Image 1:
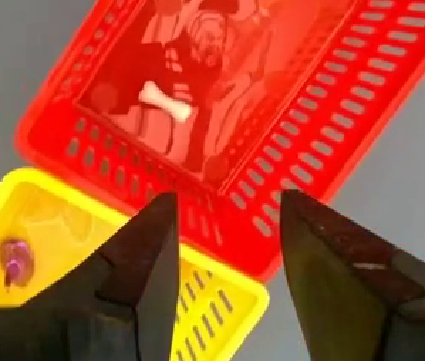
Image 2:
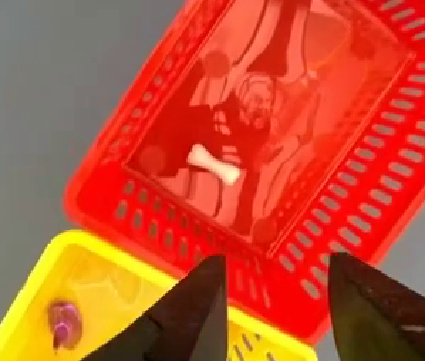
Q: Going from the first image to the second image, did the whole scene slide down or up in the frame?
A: down
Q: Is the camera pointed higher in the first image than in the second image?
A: no
